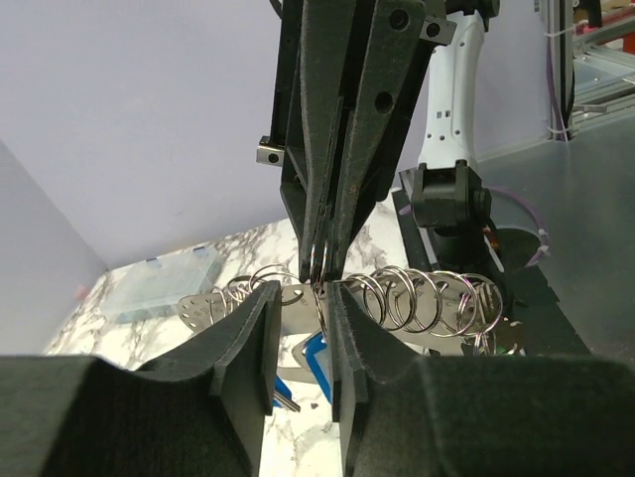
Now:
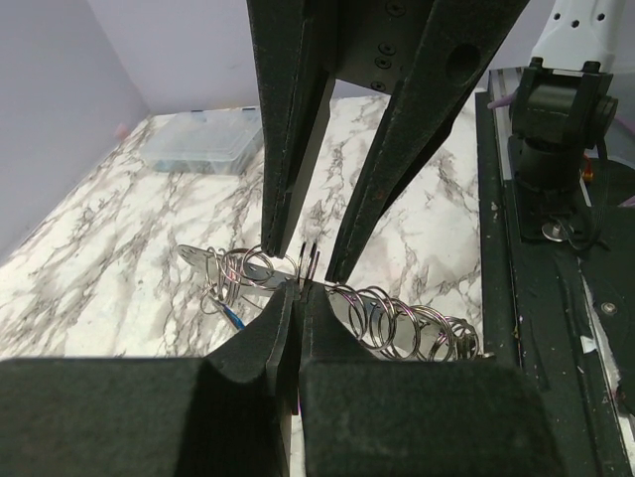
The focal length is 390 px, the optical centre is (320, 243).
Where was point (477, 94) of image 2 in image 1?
[395, 193]
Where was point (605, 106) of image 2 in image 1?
[479, 196]
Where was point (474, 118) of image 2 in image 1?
[395, 215]
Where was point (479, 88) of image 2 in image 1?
[395, 187]
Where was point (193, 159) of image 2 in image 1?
[154, 305]
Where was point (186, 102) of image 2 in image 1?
[140, 251]
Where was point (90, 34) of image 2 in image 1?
[44, 212]
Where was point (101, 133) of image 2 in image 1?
[61, 298]
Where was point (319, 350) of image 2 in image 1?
on the gripper
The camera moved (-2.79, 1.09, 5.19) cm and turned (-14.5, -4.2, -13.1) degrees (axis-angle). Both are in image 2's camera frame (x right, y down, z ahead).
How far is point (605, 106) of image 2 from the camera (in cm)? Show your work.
Same point in image 1: (479, 196)
Lens distortion: small
Without the rotation = (479, 196) rotated by (14.5, 4.2, 13.1) degrees = (542, 133)
Shift in x = 542 - 605 = -63 px
Pixels from centre = 542 - 320 = 222 px
Depth = (focal length · move right - pixels from centre · move ahead) / shift = (390 · (-2.79) - 222 · 5.19) / (-63) = (-1088.1 - 1152.18) / (-63) = -2240.28 / (-63) = 35.6 cm
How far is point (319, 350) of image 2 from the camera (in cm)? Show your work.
Same point in image 1: it moves with the camera, so can't triangulate
Depth ≈ 8.1 cm
